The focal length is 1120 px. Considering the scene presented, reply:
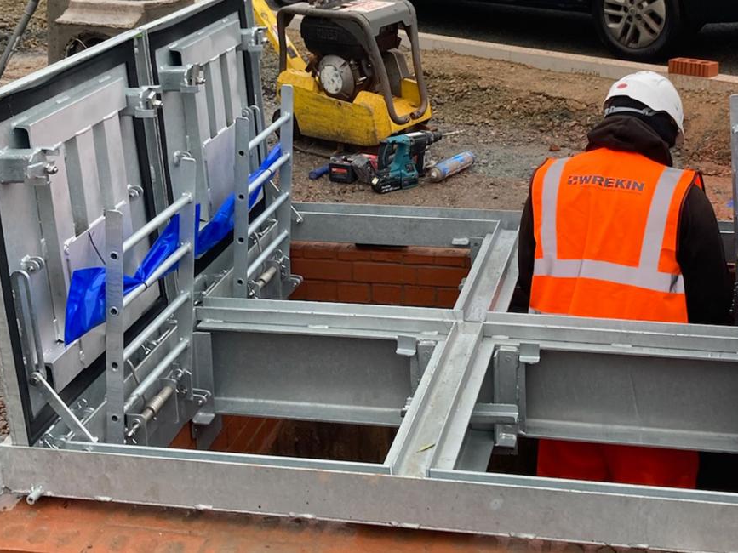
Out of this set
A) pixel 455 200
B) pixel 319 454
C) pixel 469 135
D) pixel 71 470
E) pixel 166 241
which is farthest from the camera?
pixel 469 135

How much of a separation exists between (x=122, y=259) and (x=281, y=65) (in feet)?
20.1

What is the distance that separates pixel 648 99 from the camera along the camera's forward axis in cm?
376

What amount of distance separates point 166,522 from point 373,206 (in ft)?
7.53

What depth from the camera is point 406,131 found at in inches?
337

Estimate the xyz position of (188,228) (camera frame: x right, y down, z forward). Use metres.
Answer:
(-0.56, -0.15, 3.52)

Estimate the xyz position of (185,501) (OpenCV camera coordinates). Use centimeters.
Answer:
(-44, 55, 275)

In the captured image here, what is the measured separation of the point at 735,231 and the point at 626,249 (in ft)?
2.71

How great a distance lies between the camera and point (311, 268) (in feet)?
16.0

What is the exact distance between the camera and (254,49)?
14.2 feet

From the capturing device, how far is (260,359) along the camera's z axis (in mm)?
3846

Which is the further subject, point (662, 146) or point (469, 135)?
point (469, 135)

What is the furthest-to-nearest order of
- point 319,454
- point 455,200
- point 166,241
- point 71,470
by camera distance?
point 455,200
point 319,454
point 166,241
point 71,470

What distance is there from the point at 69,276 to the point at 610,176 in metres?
1.72

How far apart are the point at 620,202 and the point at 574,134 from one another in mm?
5528

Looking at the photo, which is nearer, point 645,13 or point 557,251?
point 557,251

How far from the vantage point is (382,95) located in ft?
27.5

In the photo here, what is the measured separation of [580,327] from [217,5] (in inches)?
69.3

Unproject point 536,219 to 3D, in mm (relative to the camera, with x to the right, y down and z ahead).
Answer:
(565, -194, 3757)

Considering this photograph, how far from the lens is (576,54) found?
1055 cm

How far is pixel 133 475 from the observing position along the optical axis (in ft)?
9.05

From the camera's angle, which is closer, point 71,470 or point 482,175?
point 71,470

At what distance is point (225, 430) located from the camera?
14.6 feet
